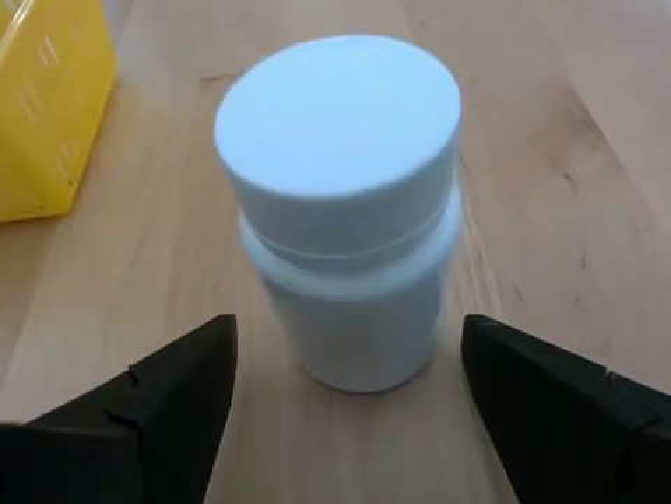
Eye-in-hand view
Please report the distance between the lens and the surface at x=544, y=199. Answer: 0.141 metres from the camera.
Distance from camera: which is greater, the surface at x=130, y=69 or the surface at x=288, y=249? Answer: The surface at x=130, y=69 is more distant.
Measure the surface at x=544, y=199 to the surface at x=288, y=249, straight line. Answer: Best guess: 0.101 metres.
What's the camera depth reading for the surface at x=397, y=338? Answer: It's roughly 0.090 metres from the lens.
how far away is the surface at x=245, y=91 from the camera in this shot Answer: 0.071 metres, roughly.
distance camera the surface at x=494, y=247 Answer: Roughly 0.133 metres.
